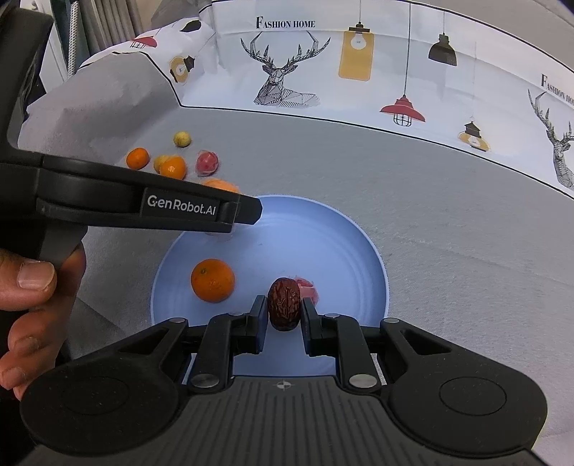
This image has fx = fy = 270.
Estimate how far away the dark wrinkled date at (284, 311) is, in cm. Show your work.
Actual size ≈ 3.0 cm
Opposite edges: (284, 277), (284, 331)
Size in the image = 331 - 277 = 54 px
Depth = focal length × actual size / size in the image = 270 × 3.0 / 54 = 15.0 cm
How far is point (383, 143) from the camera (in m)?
0.361
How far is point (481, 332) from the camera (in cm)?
18.7
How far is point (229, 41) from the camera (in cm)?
47.1
